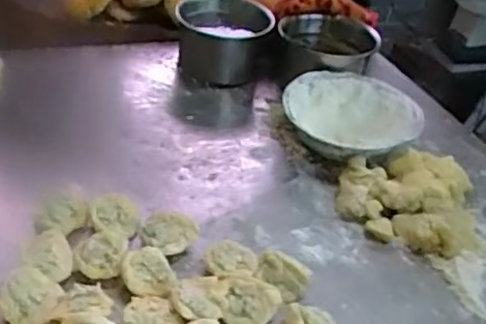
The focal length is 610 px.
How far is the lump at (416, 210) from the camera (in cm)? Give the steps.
Opposite edges: (334, 200), (466, 200)
Physical span ≈ 15.8 cm
Span in pixels = 466 − 334 = 132 px
Distance = focal length × physical span ÷ span in pixels = 610 × 15.8 ÷ 132 = 73.0 cm
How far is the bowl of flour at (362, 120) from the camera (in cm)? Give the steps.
Opposite edges: (284, 114), (423, 114)
Physical span ≈ 19.0 cm
Span in pixels = 423 − 284 = 139 px
Distance = focal length × physical span ÷ span in pixels = 610 × 19.0 ÷ 139 = 83.4 cm
